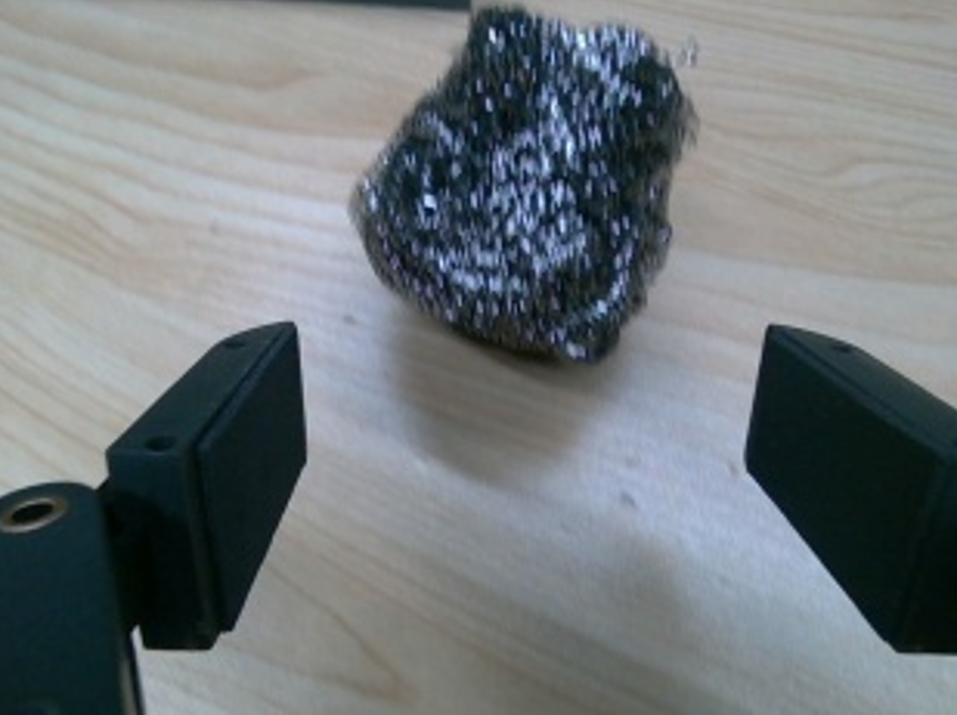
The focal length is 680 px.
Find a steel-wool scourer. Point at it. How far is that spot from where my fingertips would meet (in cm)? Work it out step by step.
Where the fingertips would meet: at (526, 382), depth ≈ 11.2 cm
Steel-wool scourer: at (528, 184), depth ≈ 10.9 cm
Forward = object depth - fingertip depth = 10.9 - 11.2 = -0.3 cm
Right of the fingertips ≈ 0.0 cm
Down from the fingertips ≈ -3.2 cm
Total distance = √(forward² + right² + down²) = √((-0.3)² + 0.0² + (-3.2)²) = 3.2 cm
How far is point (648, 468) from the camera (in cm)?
13.5
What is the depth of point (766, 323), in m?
0.151
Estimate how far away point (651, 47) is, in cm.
11.5
